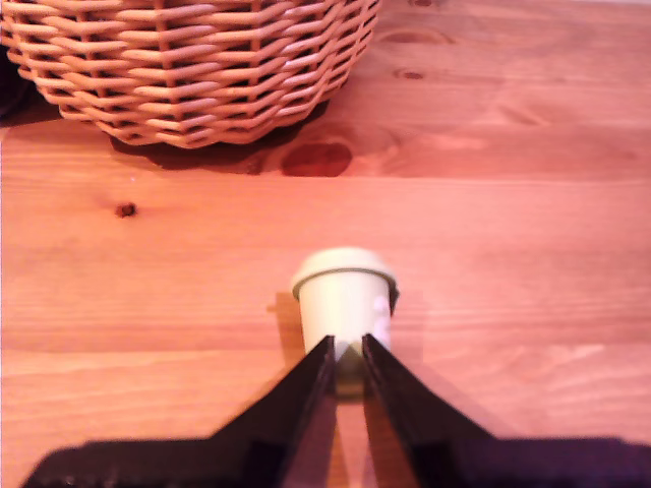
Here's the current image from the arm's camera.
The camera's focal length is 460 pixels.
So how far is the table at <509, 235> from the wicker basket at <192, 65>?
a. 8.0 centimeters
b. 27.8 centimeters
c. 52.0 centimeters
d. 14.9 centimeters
d
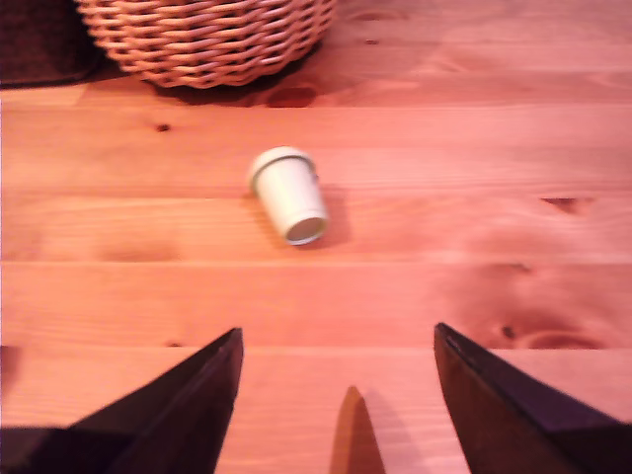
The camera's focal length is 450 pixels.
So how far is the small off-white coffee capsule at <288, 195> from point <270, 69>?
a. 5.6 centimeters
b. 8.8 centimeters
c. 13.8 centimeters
c
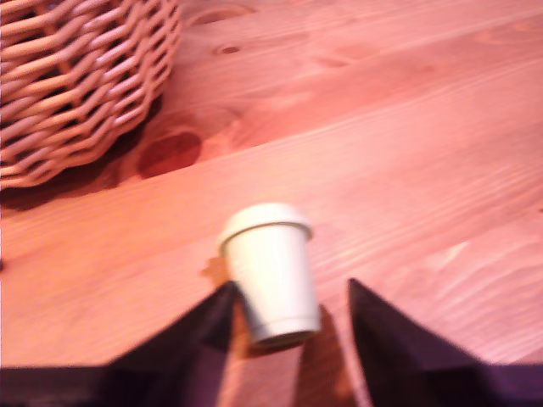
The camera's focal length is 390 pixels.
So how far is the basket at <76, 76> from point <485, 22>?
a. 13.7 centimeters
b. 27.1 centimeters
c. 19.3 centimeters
b
